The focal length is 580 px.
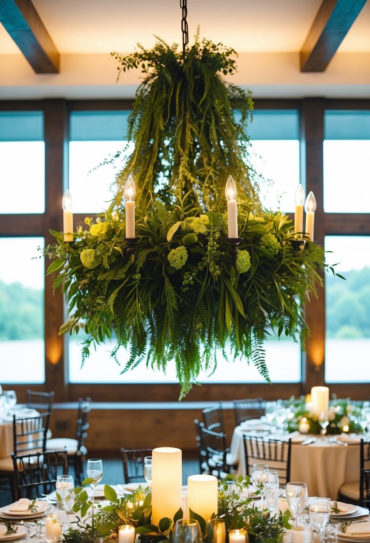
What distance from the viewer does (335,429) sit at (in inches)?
197

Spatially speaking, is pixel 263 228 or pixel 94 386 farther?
pixel 94 386

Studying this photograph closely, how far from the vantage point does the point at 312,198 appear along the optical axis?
7.11 ft

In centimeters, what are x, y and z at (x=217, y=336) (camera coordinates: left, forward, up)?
(-11, 195, -22)

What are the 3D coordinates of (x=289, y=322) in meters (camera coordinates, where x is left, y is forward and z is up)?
(-0.37, 2.02, -0.18)

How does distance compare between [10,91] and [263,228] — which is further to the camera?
[10,91]

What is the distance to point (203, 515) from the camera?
1.99 metres

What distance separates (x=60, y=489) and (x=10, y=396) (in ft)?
12.0

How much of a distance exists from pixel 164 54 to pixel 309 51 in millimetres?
4386

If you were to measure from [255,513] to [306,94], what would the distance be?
5.96m

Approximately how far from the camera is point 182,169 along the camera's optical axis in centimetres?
205

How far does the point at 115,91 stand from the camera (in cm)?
688

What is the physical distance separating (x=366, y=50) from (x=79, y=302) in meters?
5.74

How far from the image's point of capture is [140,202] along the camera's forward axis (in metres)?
2.15

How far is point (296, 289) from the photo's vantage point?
200 centimetres

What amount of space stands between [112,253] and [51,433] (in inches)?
190

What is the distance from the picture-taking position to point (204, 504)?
1.99m

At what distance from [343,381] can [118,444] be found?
2.92m

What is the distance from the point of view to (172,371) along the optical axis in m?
7.48

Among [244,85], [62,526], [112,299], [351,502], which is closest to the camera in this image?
[112,299]

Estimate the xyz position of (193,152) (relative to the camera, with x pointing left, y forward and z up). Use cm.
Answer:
(-3, 212, 44)

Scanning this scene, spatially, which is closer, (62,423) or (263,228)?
(263,228)

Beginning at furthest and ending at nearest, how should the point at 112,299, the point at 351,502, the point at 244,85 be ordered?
the point at 244,85, the point at 351,502, the point at 112,299
